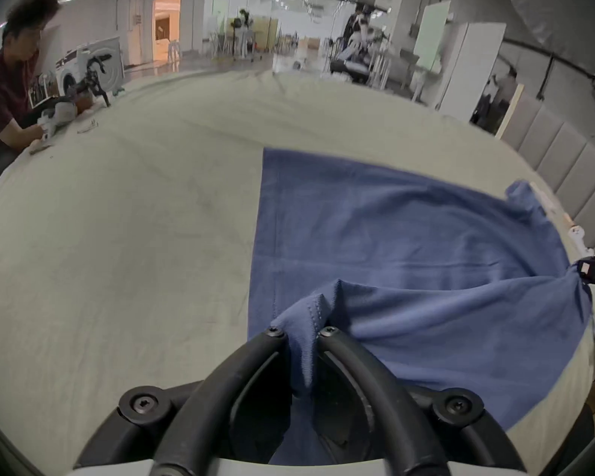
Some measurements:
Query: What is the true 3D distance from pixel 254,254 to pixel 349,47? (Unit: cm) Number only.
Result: 412.9
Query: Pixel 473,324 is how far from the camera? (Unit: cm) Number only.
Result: 11.6
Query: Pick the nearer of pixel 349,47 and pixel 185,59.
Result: pixel 349,47
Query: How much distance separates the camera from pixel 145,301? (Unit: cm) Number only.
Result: 11.7
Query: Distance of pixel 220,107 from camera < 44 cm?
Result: yes
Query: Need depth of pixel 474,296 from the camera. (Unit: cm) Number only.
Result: 12.0
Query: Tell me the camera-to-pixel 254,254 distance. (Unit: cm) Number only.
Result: 15.2
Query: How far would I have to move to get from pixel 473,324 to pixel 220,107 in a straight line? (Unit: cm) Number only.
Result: 46.5
